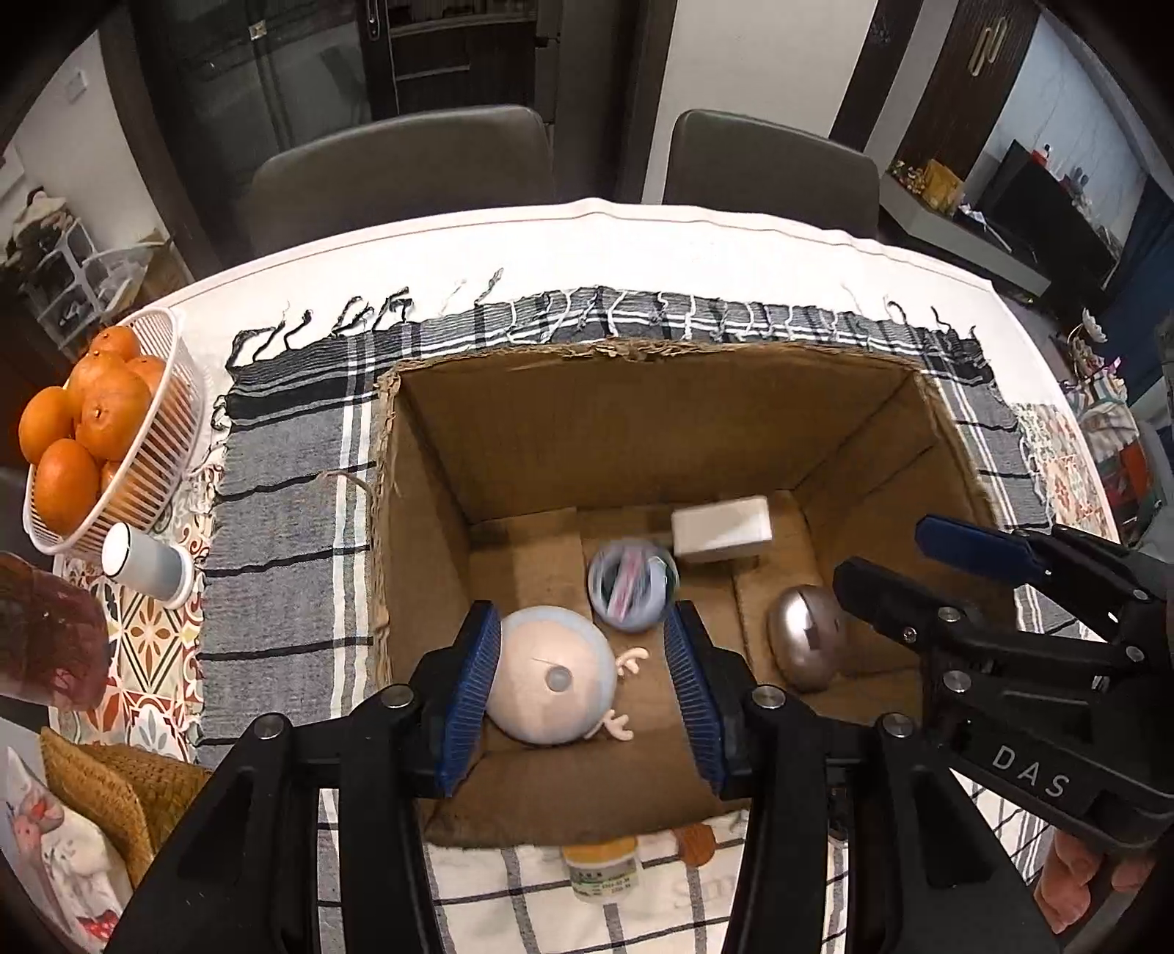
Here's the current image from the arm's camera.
1. Express, in the camera's frame, the shift needed to bring the cardboard box at (515, 459) to the location of the small white box at (731, 528): left/right, up/down, forward/back.
Right by 0.108 meters, down by 0.033 meters, forward by 0.026 meters.
2. Is the small white box at (731, 528) too wide to fit between gripper fingers that open to 0.012 meters? (Y/N)
Y.
